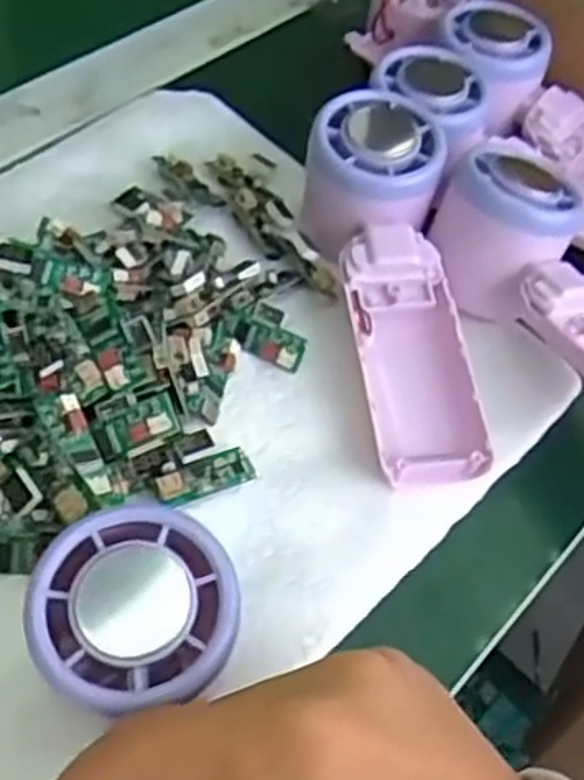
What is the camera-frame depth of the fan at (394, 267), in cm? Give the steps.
Edges: (358, 89), (419, 487)
Actual size across the line of sight ≈ 16.2 cm
Size in the image = √((419 − 358)² + (487 − 89)²) = 403 px
Focal length ≈ 940 px
Distance = focal length × actual size ÷ size in the image = 940 × 16.2 ÷ 403 = 37.8 cm
